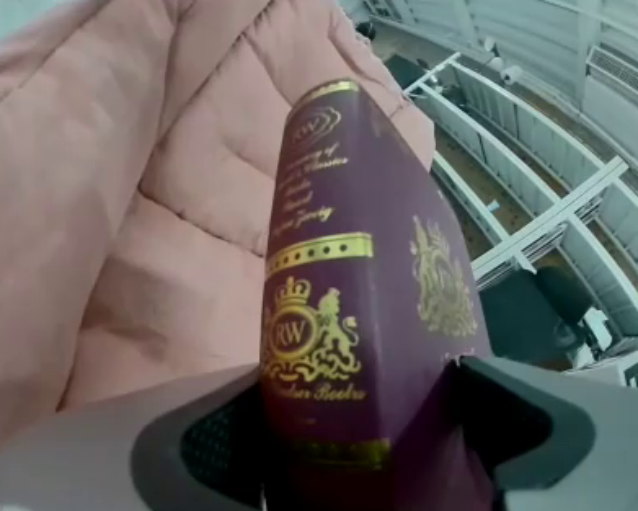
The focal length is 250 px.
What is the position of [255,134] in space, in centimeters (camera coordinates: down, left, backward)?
(-20.6, 11.5, -40.2)

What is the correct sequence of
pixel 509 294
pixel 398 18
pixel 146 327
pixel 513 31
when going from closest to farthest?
pixel 146 327 → pixel 509 294 → pixel 513 31 → pixel 398 18

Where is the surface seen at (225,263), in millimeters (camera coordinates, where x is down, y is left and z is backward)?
(14, 152, -404)

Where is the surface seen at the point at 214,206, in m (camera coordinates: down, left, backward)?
(-0.077, 0.170, -0.392)

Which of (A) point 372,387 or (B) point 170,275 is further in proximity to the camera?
(B) point 170,275

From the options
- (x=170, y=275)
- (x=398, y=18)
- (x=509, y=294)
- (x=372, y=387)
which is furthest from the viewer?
(x=398, y=18)

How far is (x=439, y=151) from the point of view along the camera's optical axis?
2420 mm

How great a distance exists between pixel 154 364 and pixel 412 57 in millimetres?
4750

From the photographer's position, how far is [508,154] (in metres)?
1.323

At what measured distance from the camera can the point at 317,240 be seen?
92 millimetres

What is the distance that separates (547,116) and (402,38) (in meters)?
3.361

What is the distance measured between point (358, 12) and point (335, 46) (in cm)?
637.5

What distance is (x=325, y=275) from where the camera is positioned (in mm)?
86

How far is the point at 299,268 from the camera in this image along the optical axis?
92 mm

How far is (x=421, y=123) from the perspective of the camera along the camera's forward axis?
1.766ft

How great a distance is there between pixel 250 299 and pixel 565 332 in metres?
1.252

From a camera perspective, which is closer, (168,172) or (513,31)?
(168,172)

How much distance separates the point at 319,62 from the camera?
377 millimetres

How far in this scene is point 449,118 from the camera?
195.9 cm

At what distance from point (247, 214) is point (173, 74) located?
244 millimetres

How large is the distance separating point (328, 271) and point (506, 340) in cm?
121.1

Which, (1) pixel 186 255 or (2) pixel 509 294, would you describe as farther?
(2) pixel 509 294

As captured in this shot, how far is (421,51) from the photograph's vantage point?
3.064 metres
